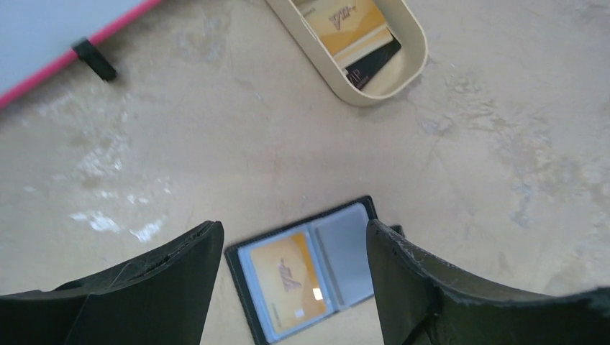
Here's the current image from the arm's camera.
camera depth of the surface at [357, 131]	12.9 inches
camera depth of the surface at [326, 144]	12.5 inches
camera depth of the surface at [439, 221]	13.9 inches
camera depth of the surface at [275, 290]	11.5 inches
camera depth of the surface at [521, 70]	15.4 inches
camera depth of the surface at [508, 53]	15.2 inches
